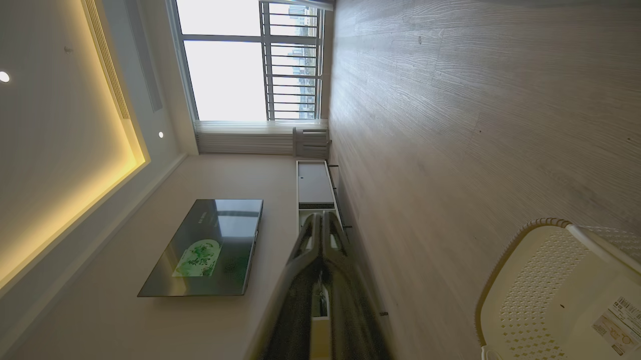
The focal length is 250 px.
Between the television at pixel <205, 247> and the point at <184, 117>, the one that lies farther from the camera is the point at <184, 117>.
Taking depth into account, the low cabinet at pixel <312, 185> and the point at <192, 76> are 3.1 m apart.
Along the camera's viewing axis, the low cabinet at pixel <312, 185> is 2.4 m out.
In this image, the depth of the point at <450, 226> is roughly 0.8 m.
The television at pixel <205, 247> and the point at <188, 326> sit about 0.6 m from each other.
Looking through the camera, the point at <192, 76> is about 4.0 m away.
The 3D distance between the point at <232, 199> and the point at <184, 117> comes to 1.9 m.
